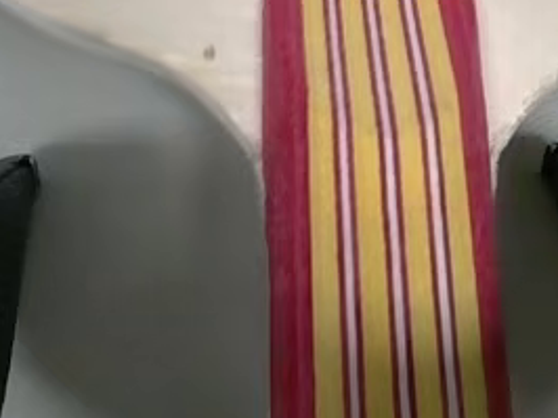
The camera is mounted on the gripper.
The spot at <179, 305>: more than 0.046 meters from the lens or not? Yes
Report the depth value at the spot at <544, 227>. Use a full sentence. The spot at <544, 227> sits 0.115 meters from the camera.
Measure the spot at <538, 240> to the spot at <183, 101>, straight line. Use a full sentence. A straight line from the spot at <538, 240> to the spot at <183, 101> would be 0.051 meters long.
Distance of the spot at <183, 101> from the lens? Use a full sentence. The range from the camera to the spot at <183, 101> is 0.112 meters.
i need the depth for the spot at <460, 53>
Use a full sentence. Along the camera's viewing axis, the spot at <460, 53> is 0.094 meters out.
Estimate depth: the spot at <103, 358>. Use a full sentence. The depth of the spot at <103, 358> is 0.100 meters.
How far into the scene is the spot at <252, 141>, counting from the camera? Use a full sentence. The spot at <252, 141> has a depth from the camera of 0.092 meters.
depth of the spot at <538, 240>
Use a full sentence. From the viewpoint of this photo, the spot at <538, 240> is 0.115 meters away.
